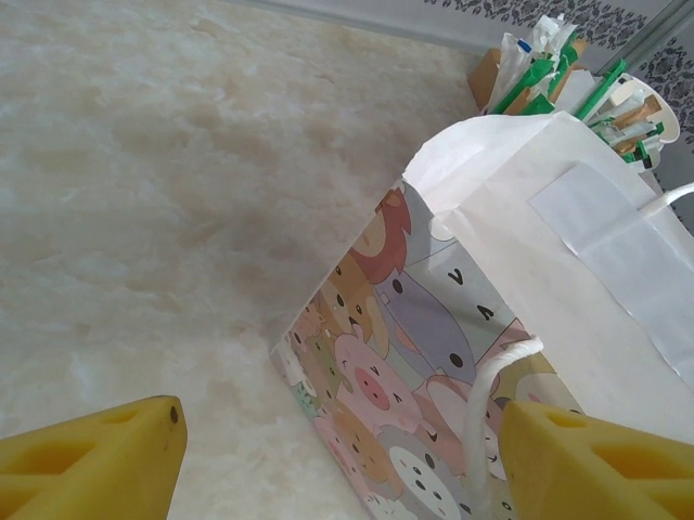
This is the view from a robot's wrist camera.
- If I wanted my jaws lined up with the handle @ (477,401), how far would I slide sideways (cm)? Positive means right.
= 3.4
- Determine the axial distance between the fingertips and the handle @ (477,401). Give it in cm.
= 1.2
